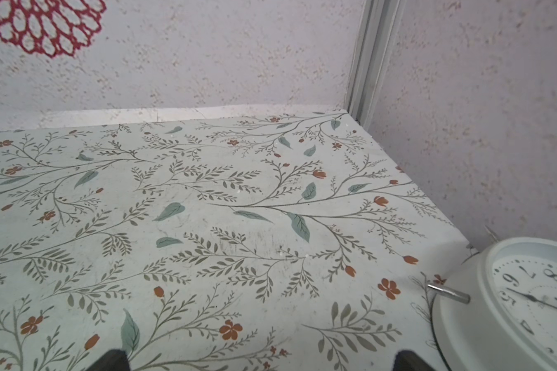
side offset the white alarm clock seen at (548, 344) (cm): right: 15.5
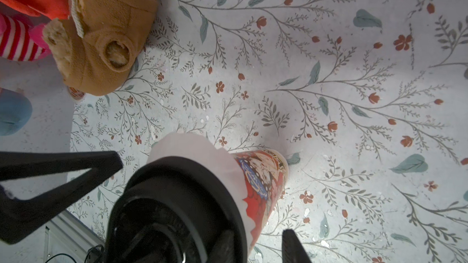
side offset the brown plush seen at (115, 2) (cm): left: 20.8
